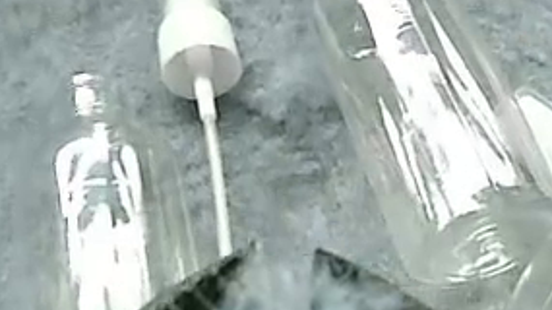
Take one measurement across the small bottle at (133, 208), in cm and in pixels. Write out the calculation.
Real size ≈ 3.4 cm
Edge pixels: (61, 210), (185, 207)
Size in pixels = sqrt((185 - 61)^2 + (210 - 207)^2) = 124 px
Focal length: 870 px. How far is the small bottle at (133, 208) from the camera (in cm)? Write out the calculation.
Depth = focal length * real size / size in pixels = 870 * 3.4 / 124 = 23.9 cm
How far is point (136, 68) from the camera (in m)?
0.263
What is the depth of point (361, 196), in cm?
23.6
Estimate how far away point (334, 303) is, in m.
0.117
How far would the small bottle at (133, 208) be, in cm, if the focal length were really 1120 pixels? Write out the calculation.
Depth = focal length * real size / size in pixels = 1120 * 3.4 / 124 = 30.7 cm
